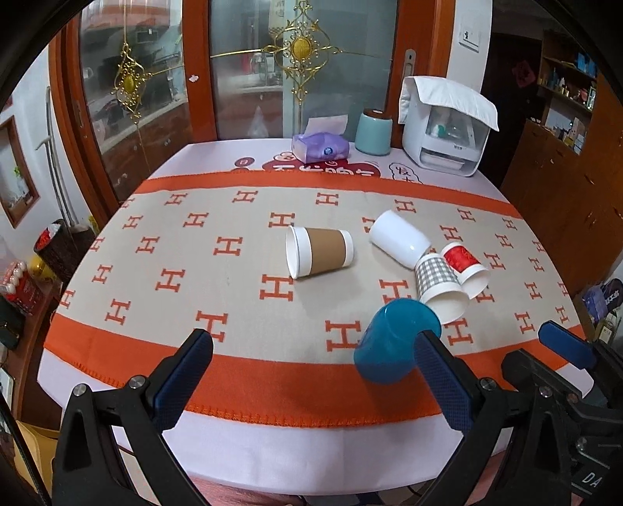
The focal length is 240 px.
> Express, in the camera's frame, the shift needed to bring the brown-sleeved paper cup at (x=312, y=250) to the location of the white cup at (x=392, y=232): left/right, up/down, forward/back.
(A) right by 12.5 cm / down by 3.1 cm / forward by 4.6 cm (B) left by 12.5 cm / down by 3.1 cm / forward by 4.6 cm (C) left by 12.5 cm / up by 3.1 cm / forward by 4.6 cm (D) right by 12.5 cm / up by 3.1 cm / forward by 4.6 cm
D
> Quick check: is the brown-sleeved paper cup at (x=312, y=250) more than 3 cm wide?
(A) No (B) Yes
B
